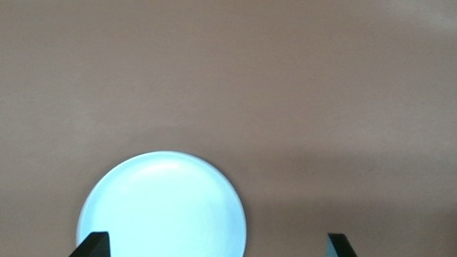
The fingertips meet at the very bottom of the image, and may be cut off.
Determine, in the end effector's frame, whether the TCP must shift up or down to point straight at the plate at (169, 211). down
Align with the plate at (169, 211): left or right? left
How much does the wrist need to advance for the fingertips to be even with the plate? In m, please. 0.253 m
